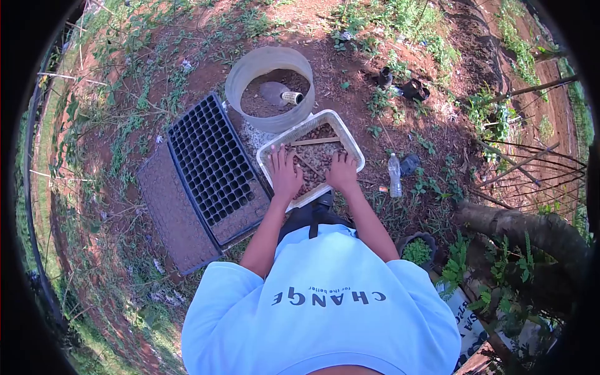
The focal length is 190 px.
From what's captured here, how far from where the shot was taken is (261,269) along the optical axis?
1.268 feet

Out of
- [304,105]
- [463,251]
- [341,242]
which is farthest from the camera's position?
[463,251]

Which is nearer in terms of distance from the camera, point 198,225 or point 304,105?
point 304,105

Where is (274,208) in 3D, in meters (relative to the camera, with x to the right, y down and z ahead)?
(-0.087, 0.052, 0.499)

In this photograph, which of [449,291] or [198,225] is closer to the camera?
[198,225]

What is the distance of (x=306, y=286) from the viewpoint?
25.7cm

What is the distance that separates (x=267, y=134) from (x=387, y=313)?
636mm

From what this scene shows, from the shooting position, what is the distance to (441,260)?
1161 millimetres

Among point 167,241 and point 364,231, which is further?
point 167,241

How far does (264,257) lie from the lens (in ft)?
1.342

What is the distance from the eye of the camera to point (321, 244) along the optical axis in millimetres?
405

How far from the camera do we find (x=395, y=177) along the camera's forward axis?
1265mm

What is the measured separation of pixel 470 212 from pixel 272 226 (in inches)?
53.93

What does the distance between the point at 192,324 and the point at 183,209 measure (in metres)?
0.593

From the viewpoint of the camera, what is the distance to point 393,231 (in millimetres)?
1300

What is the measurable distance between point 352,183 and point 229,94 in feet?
1.386

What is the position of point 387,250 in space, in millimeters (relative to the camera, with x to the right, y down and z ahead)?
(175, 137, 381)

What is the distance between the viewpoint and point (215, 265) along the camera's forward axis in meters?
0.326

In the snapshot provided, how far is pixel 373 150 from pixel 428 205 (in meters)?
0.606

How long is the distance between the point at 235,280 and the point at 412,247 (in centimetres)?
114.6

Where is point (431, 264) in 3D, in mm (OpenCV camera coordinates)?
(883, 537, 1082)

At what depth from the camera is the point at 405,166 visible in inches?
50.85

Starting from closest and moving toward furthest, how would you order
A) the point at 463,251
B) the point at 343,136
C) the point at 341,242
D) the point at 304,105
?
the point at 341,242 → the point at 304,105 → the point at 343,136 → the point at 463,251
